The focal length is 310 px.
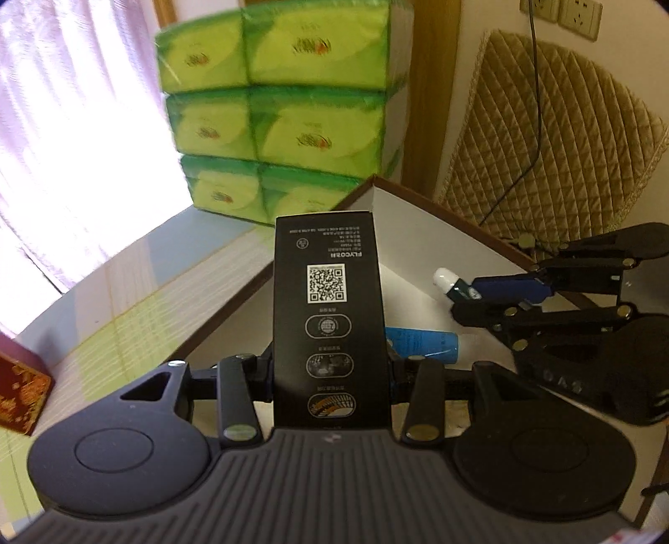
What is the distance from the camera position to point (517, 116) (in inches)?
19.39

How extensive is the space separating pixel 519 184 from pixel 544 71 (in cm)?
25.8

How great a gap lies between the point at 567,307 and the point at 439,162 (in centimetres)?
70.9

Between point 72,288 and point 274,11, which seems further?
point 72,288

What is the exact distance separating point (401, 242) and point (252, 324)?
151mm

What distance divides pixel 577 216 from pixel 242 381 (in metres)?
0.668

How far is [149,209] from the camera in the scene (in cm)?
112.7

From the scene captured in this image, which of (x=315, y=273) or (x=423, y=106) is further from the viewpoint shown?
(x=423, y=106)

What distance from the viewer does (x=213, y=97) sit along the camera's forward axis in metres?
0.267

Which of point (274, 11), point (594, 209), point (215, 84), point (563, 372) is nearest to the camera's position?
point (563, 372)

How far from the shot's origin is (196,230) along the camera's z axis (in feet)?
1.264

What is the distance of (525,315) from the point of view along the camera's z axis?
0.481 feet

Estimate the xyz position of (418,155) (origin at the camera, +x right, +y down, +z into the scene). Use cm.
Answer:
(20.9, -27.8, 71.8)

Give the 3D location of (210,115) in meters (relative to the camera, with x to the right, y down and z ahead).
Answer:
(-0.129, -0.161, 0.282)

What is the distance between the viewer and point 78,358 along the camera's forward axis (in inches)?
11.03

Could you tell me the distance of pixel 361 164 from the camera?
10.35 inches

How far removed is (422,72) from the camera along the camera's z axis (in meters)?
0.538

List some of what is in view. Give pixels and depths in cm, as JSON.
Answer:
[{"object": "black carton", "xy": [328, 318], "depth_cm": 11.8}, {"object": "counter", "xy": [125, 293], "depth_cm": 33.4}]
